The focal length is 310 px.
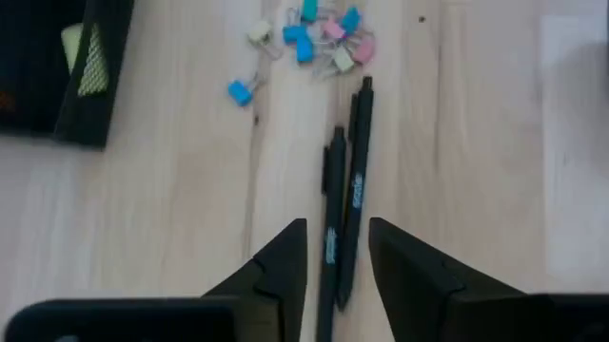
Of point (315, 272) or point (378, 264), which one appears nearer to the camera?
point (378, 264)

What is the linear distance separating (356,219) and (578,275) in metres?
0.138

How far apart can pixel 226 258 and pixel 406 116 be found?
0.142m

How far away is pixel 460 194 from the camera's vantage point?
0.620 ft

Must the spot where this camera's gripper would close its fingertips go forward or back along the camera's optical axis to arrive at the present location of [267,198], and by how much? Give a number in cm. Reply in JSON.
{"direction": "forward", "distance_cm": 8.0}

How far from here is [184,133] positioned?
194 millimetres

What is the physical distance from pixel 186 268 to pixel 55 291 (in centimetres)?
8.1

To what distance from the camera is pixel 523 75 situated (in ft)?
0.641

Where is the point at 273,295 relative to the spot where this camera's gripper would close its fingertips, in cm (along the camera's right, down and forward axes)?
(-1.6, 0.4, -5.2)

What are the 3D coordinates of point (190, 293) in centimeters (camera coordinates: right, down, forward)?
(-7.0, 7.2, 18.5)

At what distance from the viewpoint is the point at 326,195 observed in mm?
189

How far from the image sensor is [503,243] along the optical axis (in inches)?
7.33

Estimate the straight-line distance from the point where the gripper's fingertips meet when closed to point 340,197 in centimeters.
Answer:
7.8

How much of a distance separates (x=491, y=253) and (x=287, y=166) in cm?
13.5

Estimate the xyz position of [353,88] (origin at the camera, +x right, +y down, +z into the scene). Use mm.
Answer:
(29, -54, 196)

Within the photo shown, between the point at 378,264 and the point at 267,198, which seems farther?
the point at 267,198

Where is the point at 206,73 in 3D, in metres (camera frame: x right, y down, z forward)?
(-0.065, -0.065, 0.198)

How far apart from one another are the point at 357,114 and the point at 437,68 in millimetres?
60

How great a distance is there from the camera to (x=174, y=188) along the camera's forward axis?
0.627 ft

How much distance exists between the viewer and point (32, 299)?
7.30 inches

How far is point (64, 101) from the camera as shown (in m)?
0.179

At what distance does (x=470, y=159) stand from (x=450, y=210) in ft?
0.114

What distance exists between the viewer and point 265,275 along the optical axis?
0.066 metres

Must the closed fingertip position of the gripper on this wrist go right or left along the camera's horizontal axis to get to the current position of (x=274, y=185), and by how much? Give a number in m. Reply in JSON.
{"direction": "left", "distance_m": 0.030}

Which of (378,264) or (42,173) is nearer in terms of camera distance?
(378,264)
